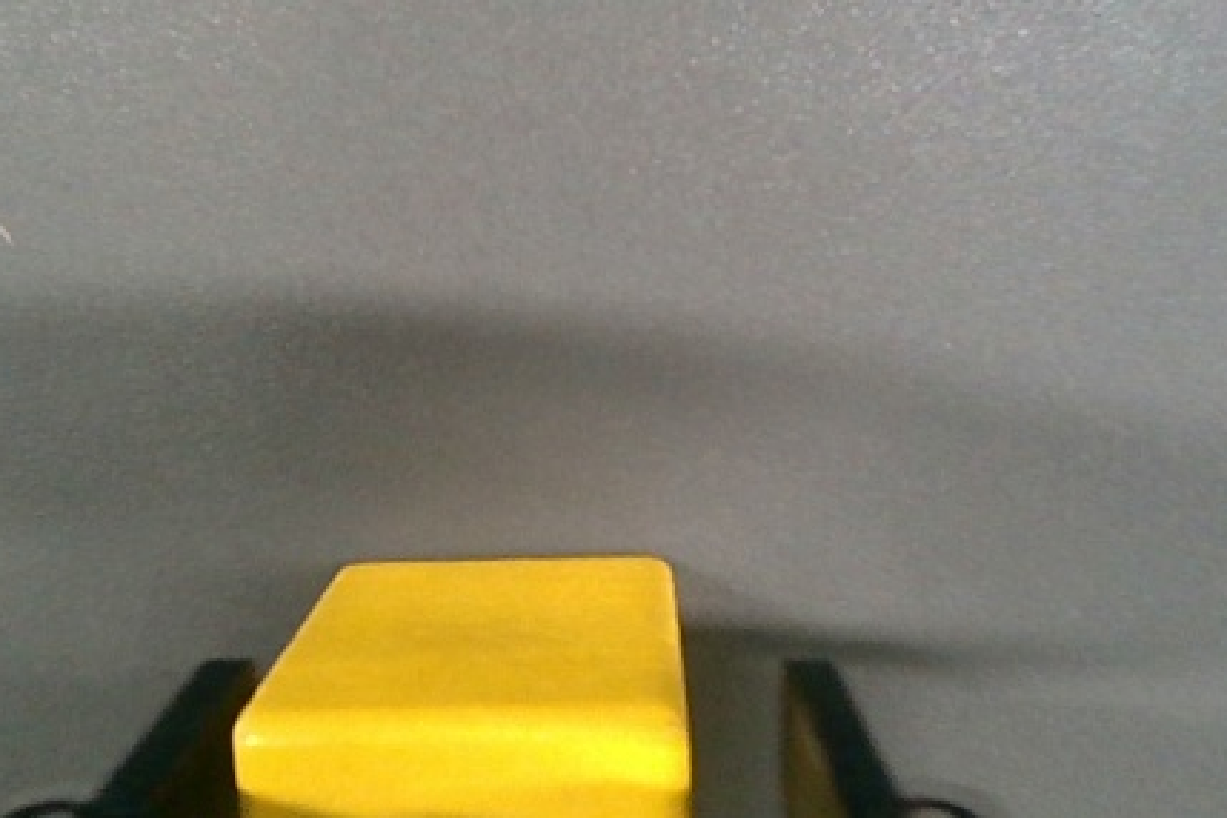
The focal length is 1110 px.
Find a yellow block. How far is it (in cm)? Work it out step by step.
Location: (461, 747)
Edge pixels: (242, 791), (688, 780)
Span in the image = sqrt((688 - 242)**2 + (791 - 780)**2) = 446 px
True span ~ 4.3 cm
Distance = focal length * true span / span in the image = 1110 * 4.3 / 446 = 10.7 cm
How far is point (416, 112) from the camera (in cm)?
15.6
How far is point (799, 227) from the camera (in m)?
0.156
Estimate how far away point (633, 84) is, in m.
0.154
